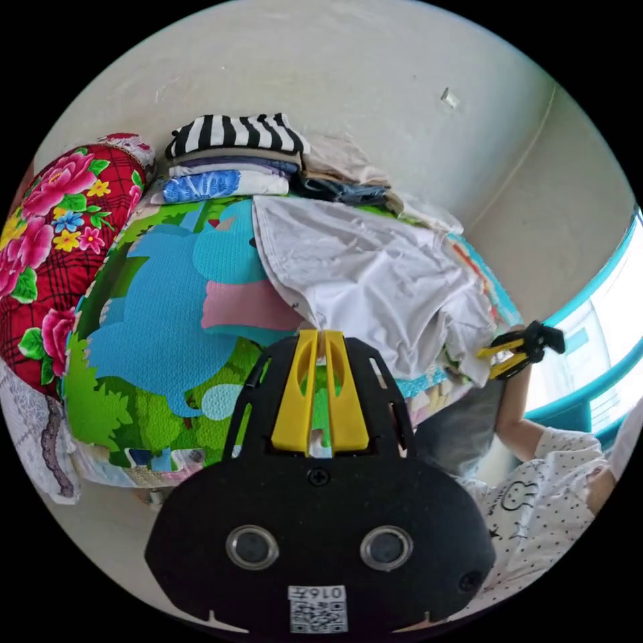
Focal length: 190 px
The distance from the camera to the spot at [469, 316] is 47.3 cm.
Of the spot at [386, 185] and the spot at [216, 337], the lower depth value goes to the spot at [216, 337].
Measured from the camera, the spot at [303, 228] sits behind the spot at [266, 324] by 16.6 cm.
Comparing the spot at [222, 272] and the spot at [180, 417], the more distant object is the spot at [222, 272].
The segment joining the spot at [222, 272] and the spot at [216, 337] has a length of 15.2 cm.
